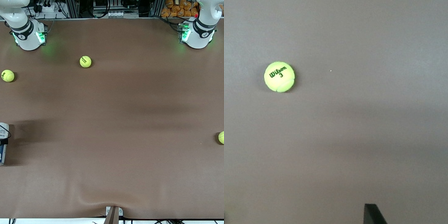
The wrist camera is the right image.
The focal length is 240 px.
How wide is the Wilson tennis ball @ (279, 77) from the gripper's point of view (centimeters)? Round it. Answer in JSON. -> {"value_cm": 7}
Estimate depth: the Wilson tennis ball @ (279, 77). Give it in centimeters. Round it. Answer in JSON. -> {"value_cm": 52}
